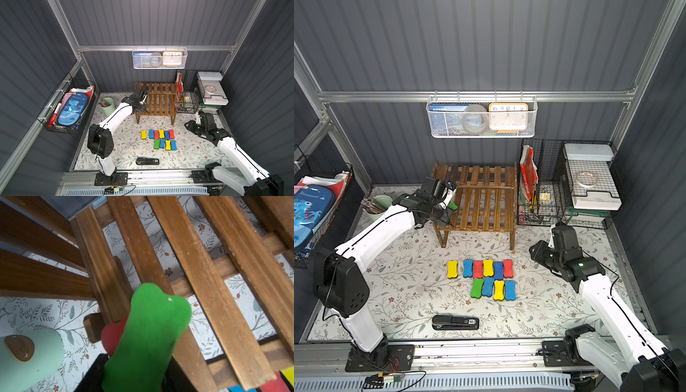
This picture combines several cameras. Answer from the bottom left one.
**In the wrist image, what vertical offset does the green whiteboard eraser near (145, 341) have from the end effector's pointing axis? Use a full sentence.**
The TCP, moving up or down in the tool frame to center on the green whiteboard eraser near (145, 341), needs to go 1.1 in up.

**How far left/right must the TCP travel to sit in line with the green whiteboard eraser near (145, 341)? Use a full sentence.**
The left/right displacement of the green whiteboard eraser near (145, 341) relative to the tool tip is 0.3 in right.

